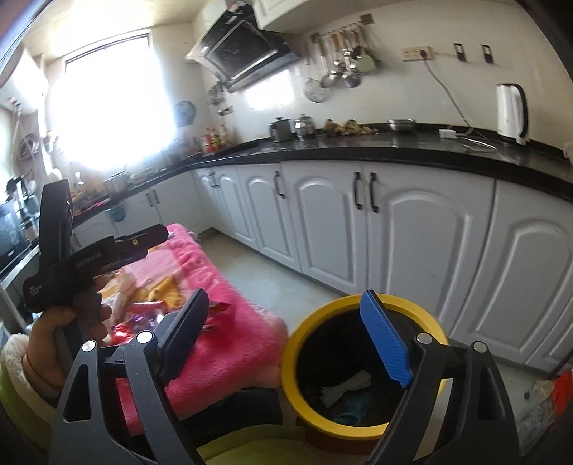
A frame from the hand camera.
Can you tell how much farther the camera is from the point at x=435, y=176 than from the wrappers at x=143, y=315? In millimetres, please. Leave out the unit.

108

how far apart the wrappers at x=143, y=315 and the yellow-rimmed bin at x=301, y=340
In millimetres, please. Leave out the unit.

301

Guess how far the point at x=324, y=379 is from the lens. In millimetres, please. Leave out the unit.

421

Report the depth value at the yellow-rimmed bin at x=301, y=340. In millimetres, please. Leave out the unit.

349

Measure the point at x=215, y=136 to the point at x=435, y=176, straight line. In millimetres, please. Leave out the unit.

2092

which one is more distant the point at x=281, y=200 or the point at x=365, y=183

point at x=281, y=200

between the blanket at x=229, y=322 and the point at x=215, y=136 which is further from camera

point at x=215, y=136

Can you tell how far the point at x=216, y=138 is from the camera? In millimetres, please. Leave out the unit.

2011

